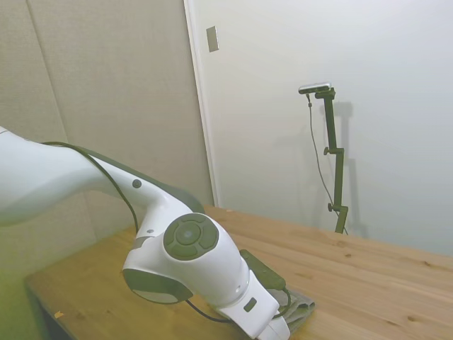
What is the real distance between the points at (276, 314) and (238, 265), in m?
0.109
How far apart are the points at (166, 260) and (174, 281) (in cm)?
3.8
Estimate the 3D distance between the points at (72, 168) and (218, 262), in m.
0.225
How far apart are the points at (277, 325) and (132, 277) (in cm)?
22.6
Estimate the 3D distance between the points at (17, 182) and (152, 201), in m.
0.190
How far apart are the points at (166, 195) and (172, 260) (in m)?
0.138
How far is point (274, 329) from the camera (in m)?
0.415
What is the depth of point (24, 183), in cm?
31.0
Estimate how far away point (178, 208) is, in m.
0.449
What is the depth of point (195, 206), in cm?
47.1
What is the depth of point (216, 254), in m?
0.346
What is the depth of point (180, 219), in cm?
37.2
